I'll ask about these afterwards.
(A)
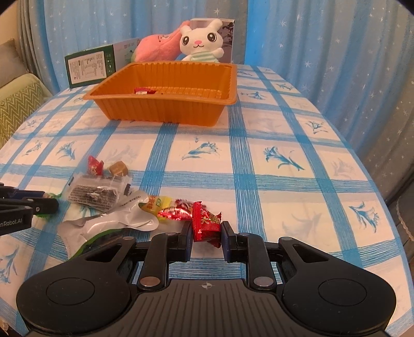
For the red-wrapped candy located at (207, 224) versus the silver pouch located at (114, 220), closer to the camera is the red-wrapped candy.
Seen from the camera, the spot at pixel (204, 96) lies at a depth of 41 centimetres.
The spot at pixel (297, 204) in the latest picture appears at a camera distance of 22 centimetres.
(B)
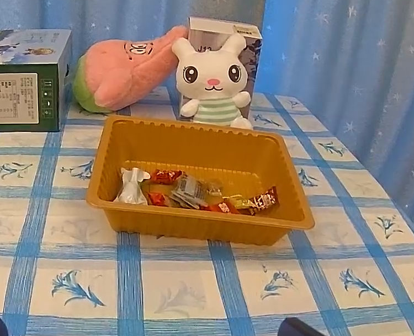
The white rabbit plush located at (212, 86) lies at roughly 70 centimetres from the camera.
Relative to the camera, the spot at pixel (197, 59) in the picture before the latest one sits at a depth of 46 centimetres.
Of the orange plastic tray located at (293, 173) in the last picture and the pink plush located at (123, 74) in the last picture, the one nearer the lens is the orange plastic tray.
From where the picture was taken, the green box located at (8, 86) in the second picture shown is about 63 centimetres away.
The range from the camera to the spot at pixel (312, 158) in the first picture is 28 centimetres.
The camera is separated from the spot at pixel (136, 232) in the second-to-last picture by 18 centimetres.
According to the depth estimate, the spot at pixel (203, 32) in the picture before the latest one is 42 centimetres from the camera.
